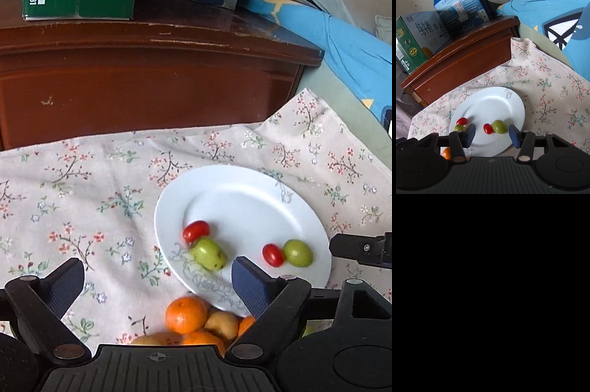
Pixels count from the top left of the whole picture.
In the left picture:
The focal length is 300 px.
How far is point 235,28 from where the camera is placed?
1.170ft

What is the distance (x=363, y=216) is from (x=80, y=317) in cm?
38.7

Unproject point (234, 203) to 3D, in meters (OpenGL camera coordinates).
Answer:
(0.046, -0.008, -0.364)

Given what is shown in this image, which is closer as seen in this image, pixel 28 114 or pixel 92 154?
pixel 28 114

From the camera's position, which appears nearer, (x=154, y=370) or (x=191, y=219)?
(x=154, y=370)

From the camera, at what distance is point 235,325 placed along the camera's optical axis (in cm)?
23.4

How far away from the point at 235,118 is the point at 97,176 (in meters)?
0.239

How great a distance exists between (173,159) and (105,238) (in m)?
0.144

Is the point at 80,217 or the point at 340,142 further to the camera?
the point at 340,142

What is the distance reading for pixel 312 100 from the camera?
0.415 meters

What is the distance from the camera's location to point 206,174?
0.376 metres

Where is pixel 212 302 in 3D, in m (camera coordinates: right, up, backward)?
(0.015, -0.092, -0.251)

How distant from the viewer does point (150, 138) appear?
1.326ft

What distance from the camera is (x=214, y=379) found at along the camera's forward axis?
51mm

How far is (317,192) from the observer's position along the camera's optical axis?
0.420 meters

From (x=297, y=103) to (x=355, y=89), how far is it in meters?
0.096

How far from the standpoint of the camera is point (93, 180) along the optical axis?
33.8cm
